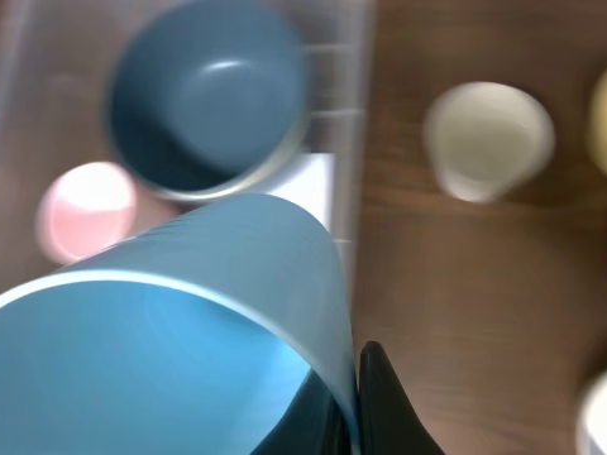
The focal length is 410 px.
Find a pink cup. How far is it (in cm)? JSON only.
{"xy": [100, 209], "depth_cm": 31.1}
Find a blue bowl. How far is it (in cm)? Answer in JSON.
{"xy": [206, 114], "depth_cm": 38.0}
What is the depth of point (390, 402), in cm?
6.6
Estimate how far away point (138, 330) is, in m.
0.12
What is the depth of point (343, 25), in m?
0.42
